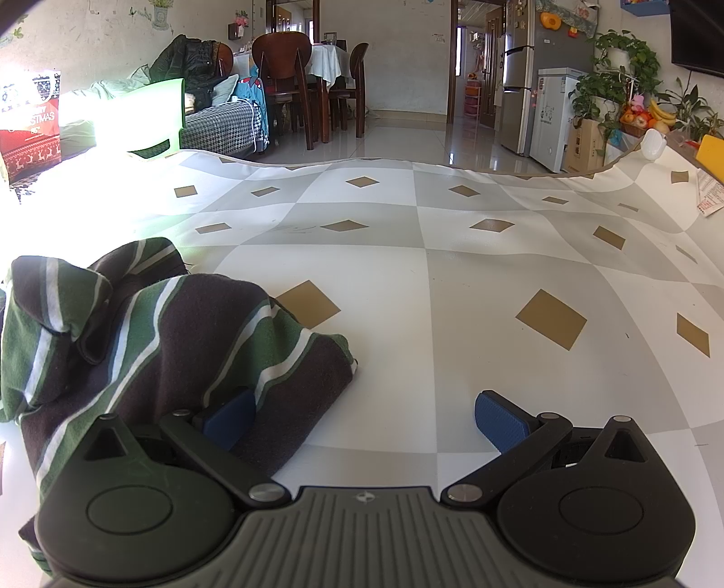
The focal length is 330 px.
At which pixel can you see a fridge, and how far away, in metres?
[520, 77], 1.930 metres

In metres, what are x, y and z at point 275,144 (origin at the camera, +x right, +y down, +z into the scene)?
(-0.614, -1.179, 2.077)

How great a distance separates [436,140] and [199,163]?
2.473 meters

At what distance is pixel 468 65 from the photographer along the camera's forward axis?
3568 mm

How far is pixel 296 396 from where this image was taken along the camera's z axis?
0.141m

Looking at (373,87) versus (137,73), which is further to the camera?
(373,87)

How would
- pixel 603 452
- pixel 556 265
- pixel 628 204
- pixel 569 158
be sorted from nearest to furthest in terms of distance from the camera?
pixel 603 452 → pixel 556 265 → pixel 628 204 → pixel 569 158

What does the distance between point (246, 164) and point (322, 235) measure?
50.2 centimetres

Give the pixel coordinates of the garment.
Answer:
(158, 335)

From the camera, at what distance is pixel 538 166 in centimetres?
201.8

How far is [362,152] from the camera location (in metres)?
2.045

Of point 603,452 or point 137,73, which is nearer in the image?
point 603,452

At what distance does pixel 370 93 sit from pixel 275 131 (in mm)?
2433

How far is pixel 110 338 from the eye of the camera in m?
0.137

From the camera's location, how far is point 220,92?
1.418 metres

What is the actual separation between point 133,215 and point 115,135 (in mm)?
479

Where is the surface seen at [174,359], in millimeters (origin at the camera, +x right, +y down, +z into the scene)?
(-76, 18, 120)

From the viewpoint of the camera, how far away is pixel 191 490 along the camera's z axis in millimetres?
51

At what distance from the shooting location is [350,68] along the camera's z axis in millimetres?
2130
